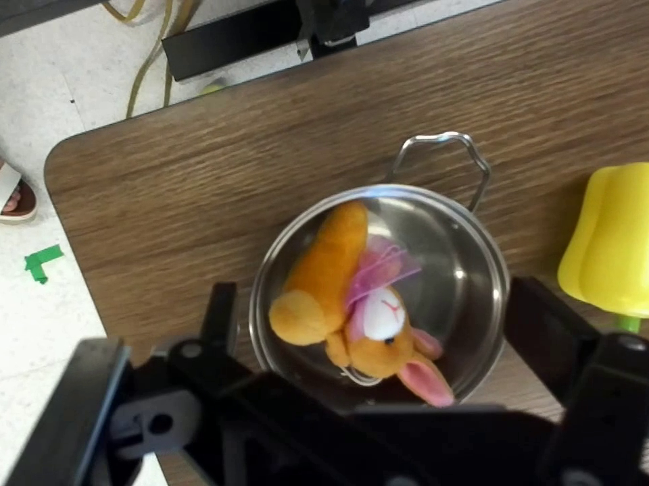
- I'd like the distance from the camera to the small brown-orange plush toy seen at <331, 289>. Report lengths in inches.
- 6.8 inches
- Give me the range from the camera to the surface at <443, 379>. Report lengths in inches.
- 7.6 inches
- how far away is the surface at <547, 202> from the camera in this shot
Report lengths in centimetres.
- 21.2 centimetres
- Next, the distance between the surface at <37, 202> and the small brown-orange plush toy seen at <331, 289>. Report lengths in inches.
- 31.6 inches
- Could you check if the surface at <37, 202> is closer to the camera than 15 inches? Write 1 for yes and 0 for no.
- 0
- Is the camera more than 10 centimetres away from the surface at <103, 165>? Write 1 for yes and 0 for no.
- 1
